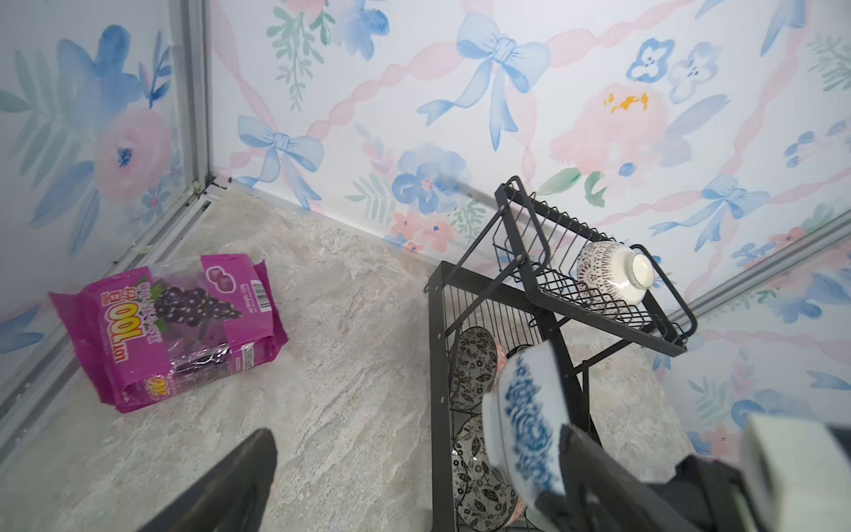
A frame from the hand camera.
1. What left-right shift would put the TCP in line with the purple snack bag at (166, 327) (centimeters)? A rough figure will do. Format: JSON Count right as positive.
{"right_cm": -26}
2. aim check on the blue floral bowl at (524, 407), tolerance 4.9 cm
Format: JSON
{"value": false}
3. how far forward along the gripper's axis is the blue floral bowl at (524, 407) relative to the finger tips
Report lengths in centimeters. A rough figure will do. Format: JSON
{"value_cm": 8}
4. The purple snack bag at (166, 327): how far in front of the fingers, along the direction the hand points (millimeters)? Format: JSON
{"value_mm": 183}
